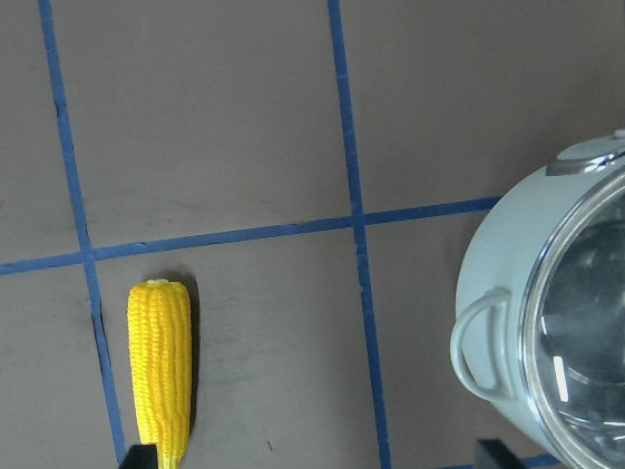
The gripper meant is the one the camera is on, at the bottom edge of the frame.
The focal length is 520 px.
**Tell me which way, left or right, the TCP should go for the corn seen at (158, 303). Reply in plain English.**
It's left for the corn.

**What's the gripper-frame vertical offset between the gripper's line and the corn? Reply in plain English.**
Jog 0.3 centimeters up.

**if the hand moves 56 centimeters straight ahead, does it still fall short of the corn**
No.

